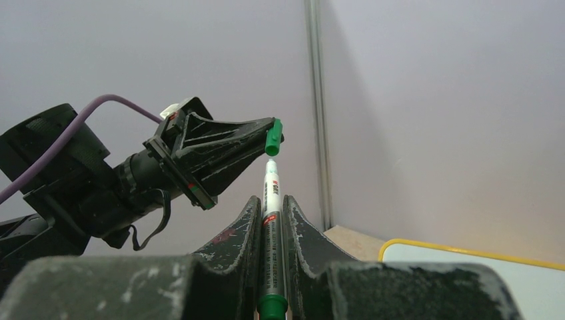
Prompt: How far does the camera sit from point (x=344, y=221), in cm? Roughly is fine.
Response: 98 cm.

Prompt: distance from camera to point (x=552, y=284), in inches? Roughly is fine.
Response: 12 in.

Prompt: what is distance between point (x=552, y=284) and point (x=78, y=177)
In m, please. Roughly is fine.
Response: 0.48 m.

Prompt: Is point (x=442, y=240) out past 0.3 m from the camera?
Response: Yep.

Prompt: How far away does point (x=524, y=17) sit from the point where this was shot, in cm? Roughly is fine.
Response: 53 cm.

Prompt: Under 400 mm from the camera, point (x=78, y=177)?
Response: Yep.

